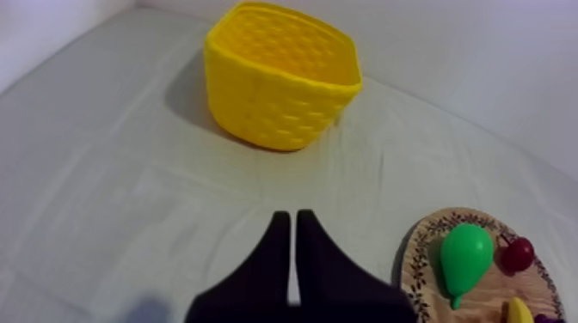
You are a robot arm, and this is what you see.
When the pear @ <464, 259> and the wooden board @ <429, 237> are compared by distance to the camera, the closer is the pear.
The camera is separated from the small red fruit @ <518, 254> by 36.1 centimeters.
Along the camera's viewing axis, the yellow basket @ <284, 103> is 36.3 centimeters out.
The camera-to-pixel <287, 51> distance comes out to 53.7 centimeters.
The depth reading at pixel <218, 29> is 38.9 centimeters.
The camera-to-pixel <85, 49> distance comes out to 48.4 centimeters.
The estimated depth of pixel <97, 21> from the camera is 53.8 centimeters.
